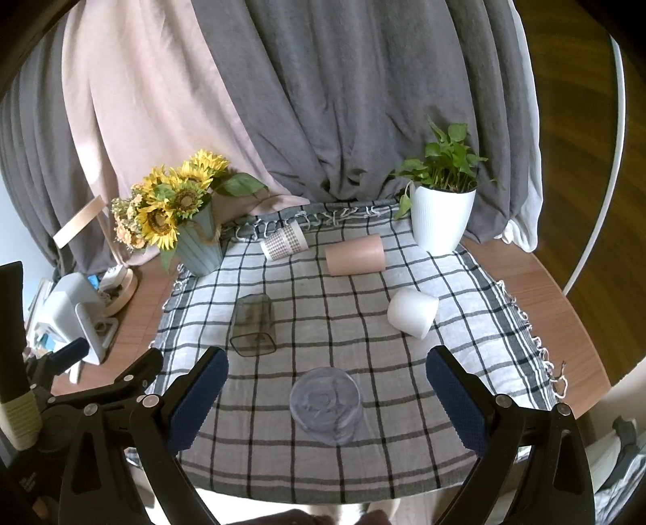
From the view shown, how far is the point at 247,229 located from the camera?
62.4cm

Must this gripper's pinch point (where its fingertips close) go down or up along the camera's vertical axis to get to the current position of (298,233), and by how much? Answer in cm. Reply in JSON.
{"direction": "up", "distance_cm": 13.0}

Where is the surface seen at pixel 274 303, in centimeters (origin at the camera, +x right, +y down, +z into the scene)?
(-9.8, 4.8, 46.1)

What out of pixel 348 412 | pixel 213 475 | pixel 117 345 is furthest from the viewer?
pixel 117 345

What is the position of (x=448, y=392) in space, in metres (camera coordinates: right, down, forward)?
(0.050, 0.047, 0.085)

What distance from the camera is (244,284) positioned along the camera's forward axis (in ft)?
1.669

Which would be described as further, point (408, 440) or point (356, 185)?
point (356, 185)

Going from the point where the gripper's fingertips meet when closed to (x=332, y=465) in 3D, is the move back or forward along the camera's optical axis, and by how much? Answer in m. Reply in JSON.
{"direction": "forward", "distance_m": 0.116}

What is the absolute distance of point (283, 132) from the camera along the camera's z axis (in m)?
0.468

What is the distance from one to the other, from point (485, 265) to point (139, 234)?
2.304 feet

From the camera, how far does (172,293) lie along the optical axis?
52.0 cm

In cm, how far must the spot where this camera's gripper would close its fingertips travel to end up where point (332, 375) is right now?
10.4

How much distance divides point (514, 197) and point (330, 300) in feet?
1.545

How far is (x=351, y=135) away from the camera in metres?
0.475

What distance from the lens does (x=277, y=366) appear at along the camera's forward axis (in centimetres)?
36.3

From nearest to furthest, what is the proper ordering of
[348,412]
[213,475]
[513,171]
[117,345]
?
[348,412], [213,475], [513,171], [117,345]

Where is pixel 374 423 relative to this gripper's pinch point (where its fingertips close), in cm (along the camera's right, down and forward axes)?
(6.2, 15.3, 15.2)

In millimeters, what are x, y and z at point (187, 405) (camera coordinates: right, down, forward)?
(-50, 46, 71)

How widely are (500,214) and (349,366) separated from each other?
0.467 m

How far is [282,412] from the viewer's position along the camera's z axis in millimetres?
307

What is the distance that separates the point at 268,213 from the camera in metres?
0.641

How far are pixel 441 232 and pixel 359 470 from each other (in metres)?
0.440

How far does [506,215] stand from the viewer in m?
0.442

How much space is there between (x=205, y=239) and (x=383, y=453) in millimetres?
511

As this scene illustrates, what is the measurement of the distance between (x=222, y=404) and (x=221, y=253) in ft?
1.238

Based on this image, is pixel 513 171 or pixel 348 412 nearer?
pixel 348 412

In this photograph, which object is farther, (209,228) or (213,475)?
(209,228)
